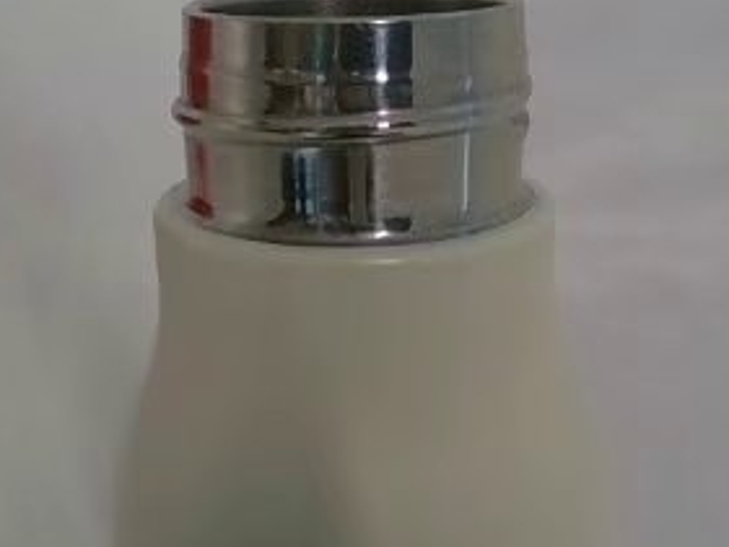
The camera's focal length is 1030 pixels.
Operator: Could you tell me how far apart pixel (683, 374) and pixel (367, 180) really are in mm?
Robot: 305
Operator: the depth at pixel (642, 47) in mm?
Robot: 383
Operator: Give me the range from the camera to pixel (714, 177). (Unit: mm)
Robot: 375
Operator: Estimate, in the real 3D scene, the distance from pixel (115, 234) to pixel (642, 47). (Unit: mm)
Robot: 198
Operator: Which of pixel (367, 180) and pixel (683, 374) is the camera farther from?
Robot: pixel (683, 374)
